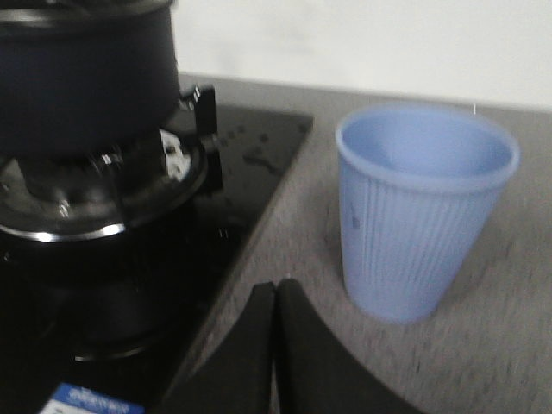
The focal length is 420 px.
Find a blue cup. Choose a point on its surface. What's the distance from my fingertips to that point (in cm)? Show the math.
Where the fingertips would meet: at (281, 312), depth ≈ 11.7 cm
Blue cup: at (423, 207), depth ≈ 18.3 cm
Ahead = object depth - fingertip depth = 18.3 - 11.7 = 6.6 cm
Right of the fingertips ≈ 6.1 cm
Down from the fingertips ≈ -2.8 cm
Total distance = sqrt(ahead^2 + right^2 + down^2) = sqrt(6.6^2 + 6.1^2 + (-2.8)^2) = 9.4 cm
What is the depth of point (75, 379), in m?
0.21
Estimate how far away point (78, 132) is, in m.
0.27
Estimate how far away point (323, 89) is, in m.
0.54
